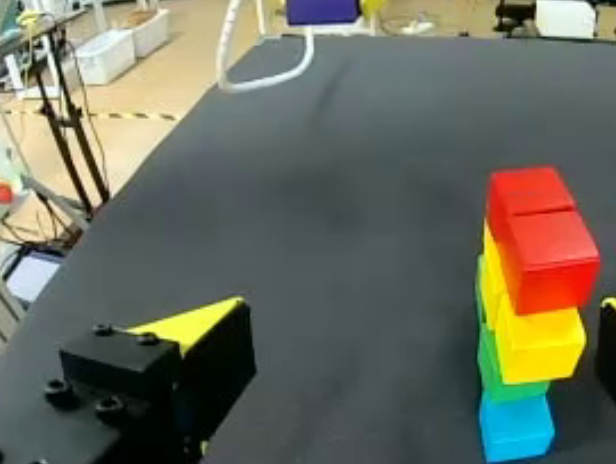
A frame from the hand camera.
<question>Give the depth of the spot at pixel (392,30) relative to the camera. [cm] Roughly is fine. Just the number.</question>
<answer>289</answer>
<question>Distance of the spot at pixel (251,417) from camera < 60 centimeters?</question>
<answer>Yes.</answer>
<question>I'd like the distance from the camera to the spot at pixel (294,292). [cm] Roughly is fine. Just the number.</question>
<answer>33</answer>
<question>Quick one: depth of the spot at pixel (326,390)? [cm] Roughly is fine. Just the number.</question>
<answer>27</answer>
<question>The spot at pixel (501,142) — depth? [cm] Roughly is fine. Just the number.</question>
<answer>42</answer>
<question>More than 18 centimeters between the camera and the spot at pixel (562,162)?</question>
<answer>Yes.</answer>
